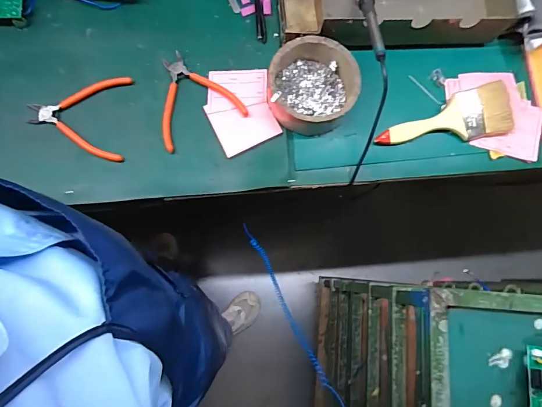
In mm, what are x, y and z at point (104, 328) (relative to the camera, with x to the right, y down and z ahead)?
(-102, 76, 229)

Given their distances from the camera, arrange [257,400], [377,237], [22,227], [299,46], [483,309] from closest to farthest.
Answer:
[22,227]
[483,309]
[299,46]
[257,400]
[377,237]

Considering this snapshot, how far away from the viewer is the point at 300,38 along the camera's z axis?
51.3 centimetres

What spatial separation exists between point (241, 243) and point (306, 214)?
34.4 cm

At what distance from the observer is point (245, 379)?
1171 mm

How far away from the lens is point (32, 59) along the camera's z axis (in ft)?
1.774

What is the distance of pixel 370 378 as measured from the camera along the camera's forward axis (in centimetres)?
64.0

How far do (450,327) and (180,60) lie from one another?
1.650ft

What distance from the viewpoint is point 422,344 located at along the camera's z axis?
1.809ft

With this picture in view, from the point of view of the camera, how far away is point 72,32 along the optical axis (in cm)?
55.5

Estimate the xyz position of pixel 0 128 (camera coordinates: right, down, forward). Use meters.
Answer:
(-0.374, -0.104, 0.519)

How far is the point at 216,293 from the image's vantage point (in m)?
1.180

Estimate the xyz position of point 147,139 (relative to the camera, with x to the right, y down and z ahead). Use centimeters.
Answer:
(-17.5, -9.1, 53.1)

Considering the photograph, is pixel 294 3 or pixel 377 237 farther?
pixel 377 237

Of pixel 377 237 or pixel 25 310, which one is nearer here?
pixel 25 310

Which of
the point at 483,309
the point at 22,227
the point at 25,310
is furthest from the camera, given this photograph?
the point at 483,309

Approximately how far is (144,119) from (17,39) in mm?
225

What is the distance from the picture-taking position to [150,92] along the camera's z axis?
21.40 inches

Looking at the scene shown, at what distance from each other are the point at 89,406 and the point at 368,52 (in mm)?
577

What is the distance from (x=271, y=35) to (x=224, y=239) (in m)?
1.033

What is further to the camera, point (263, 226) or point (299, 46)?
point (263, 226)

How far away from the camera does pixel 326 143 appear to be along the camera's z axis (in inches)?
21.16

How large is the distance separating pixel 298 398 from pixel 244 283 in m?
0.369
